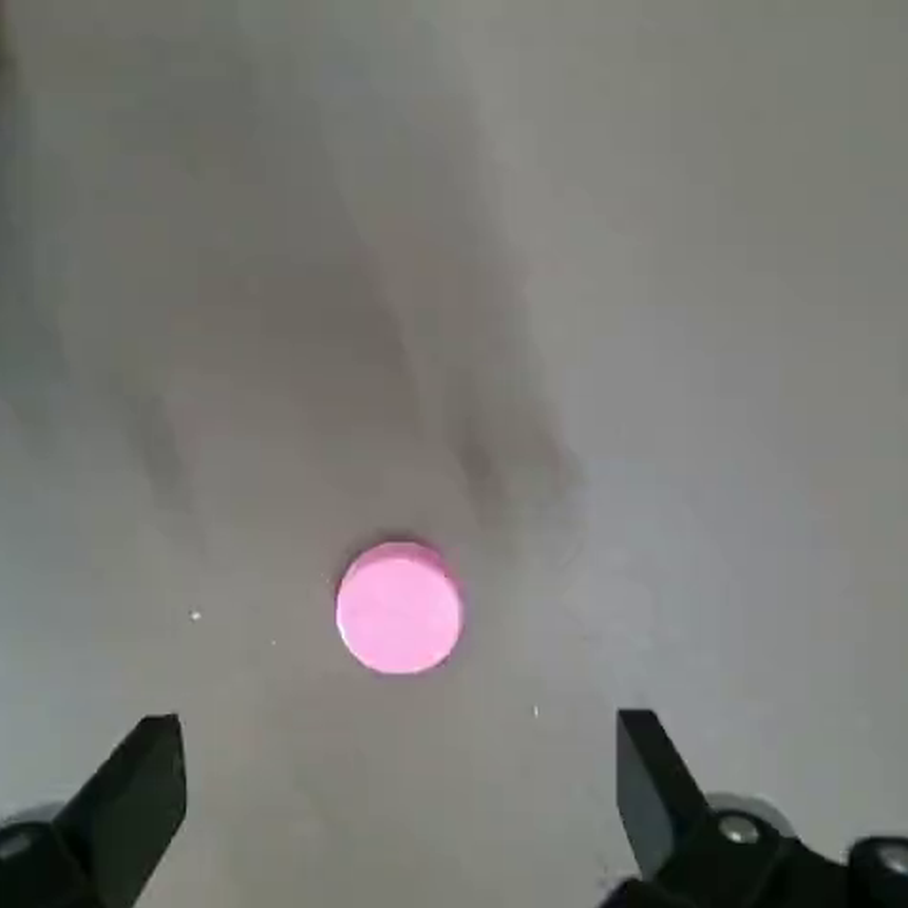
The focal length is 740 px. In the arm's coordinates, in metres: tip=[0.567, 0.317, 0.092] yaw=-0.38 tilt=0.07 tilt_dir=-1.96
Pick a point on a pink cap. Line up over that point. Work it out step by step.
Pink cap: pixel (399, 610)
Going straight down, the gripper lands at: (419, 598)
Gap right in the picture ~ -0.006 m
Gap up in the picture ~ -0.004 m
Picture right, in the arm's axes = (cos(yaw), sin(yaw)) = (cos(-0.38), sin(-0.38)) = (0.929, -0.371)
Picture up, in the arm's axes = (-sin(yaw), cos(yaw)) = (0.371, 0.929)
Move = gap right * picture right + gap up * picture up = -0.006 * (0.929, -0.371) + (-0.004) * (0.371, 0.929) = (-0.007, -0.001) m
Goal = tip + move = (0.567, 0.317) + (-0.007, -0.001) = (0.560, 0.316) m
Distance to move = sqrt((-0.007)**2 + (-0.001)**2) = 0.007 m
Lined up before the move (within 0.02 m)? 0.007 < 0.02, so yes
